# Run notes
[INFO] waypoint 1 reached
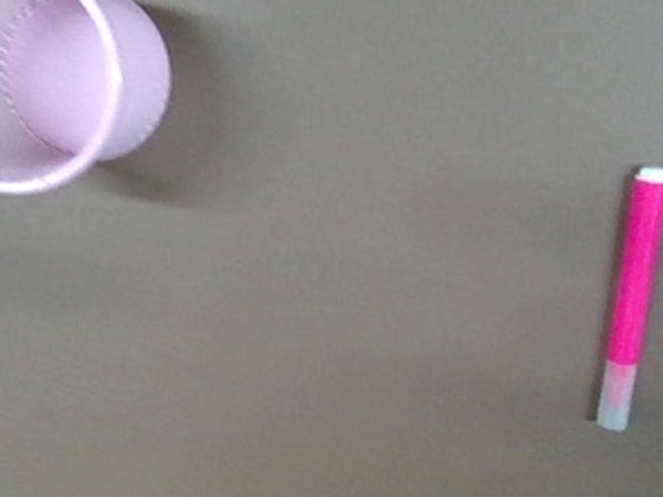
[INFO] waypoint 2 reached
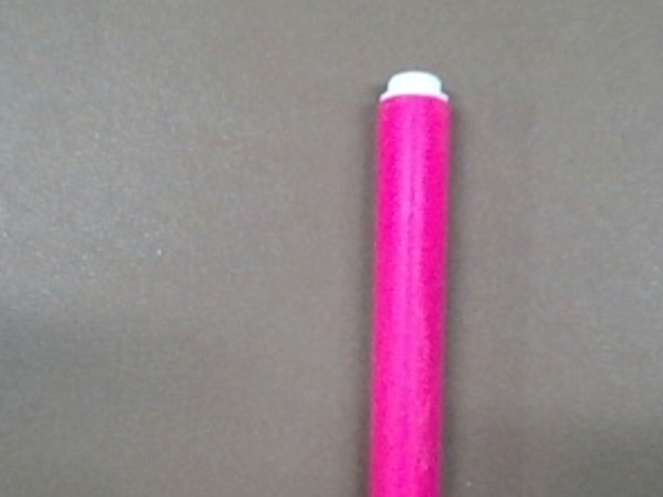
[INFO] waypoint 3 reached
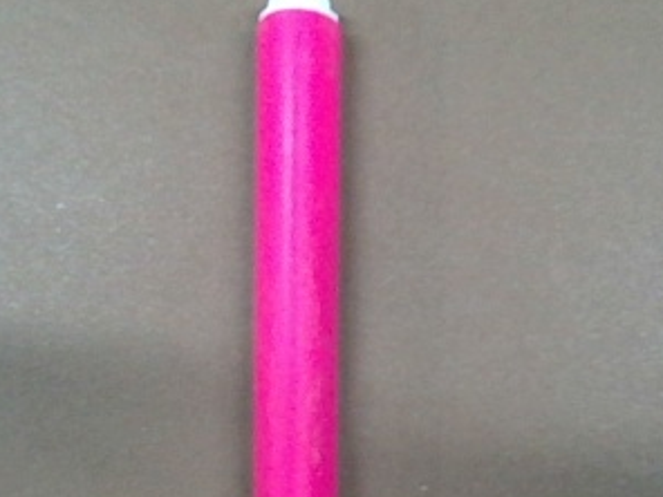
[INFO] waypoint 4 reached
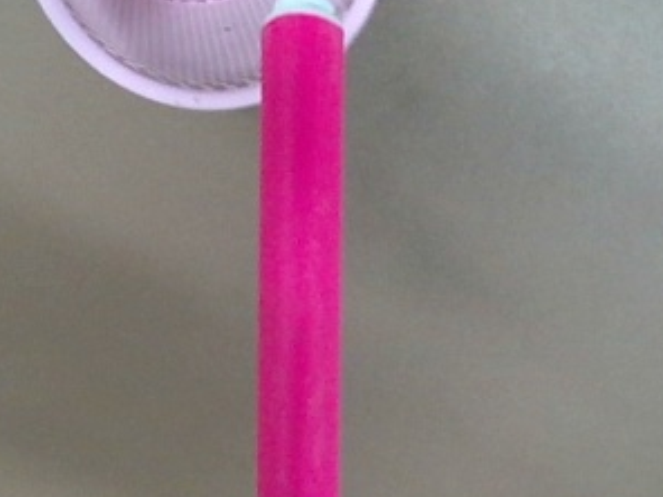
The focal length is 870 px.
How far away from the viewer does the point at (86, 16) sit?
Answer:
The point at (86, 16) sits about 0.23 metres away.
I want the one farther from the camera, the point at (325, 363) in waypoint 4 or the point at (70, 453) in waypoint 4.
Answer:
The point at (70, 453) in waypoint 4 is more distant.
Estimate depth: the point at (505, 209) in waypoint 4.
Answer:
Maybe 0.38 metres.
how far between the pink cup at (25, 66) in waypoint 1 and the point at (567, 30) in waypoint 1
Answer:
The distance is about 0.25 metres.
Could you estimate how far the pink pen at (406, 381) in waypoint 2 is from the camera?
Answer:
0.19 metres from the camera.
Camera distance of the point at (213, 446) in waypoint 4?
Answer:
It's roughly 0.41 metres from the lens.
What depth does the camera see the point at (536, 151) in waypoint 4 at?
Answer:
Depth: 0.37 metres.
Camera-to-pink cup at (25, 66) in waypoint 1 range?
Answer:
0.42 metres, roughly.
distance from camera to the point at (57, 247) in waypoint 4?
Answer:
Roughly 0.35 metres from the viewpoint.
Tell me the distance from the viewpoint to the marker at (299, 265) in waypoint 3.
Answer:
Roughly 0.15 metres from the viewpoint.
